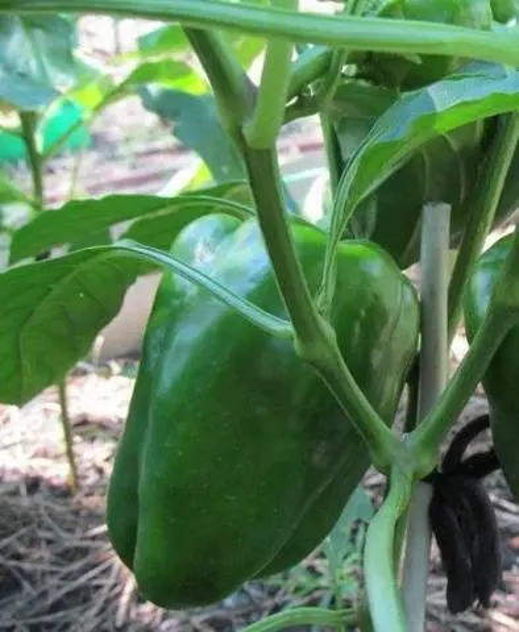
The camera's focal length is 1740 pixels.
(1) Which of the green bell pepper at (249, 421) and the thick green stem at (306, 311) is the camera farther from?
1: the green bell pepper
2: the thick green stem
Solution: 1
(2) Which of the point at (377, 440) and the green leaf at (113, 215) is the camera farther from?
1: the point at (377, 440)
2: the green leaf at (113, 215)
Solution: 2
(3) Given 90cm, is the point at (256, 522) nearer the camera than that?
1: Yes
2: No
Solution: 1
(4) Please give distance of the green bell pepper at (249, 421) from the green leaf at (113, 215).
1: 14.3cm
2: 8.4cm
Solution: 2
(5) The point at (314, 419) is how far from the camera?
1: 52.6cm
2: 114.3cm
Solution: 1
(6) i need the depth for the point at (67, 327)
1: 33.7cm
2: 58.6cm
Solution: 2
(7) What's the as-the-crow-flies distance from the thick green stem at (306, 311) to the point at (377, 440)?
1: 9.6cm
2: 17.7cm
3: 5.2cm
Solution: 3
